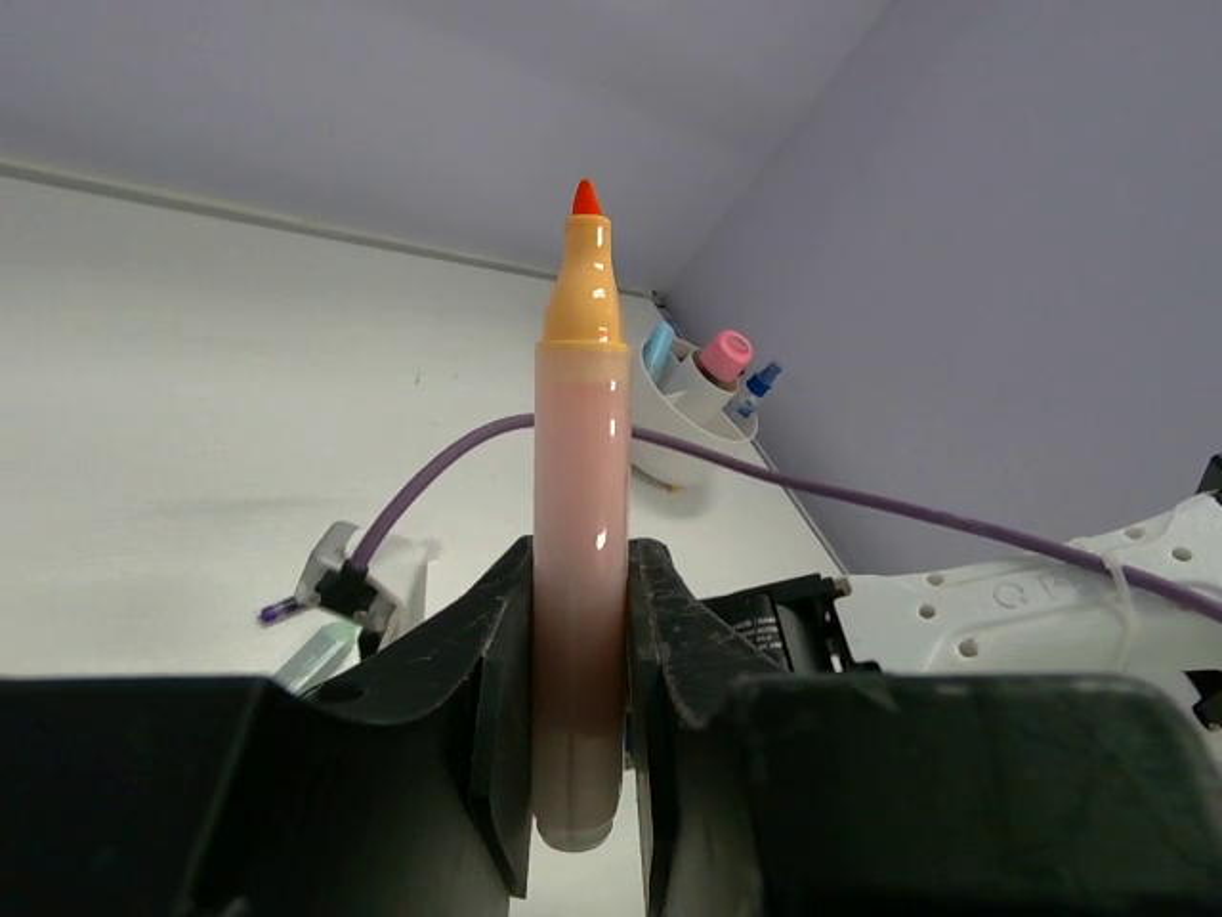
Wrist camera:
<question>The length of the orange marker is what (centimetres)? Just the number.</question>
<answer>10.7</answer>
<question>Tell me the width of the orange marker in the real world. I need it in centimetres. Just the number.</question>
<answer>1.4</answer>
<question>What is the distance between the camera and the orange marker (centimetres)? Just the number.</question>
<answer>11.3</answer>
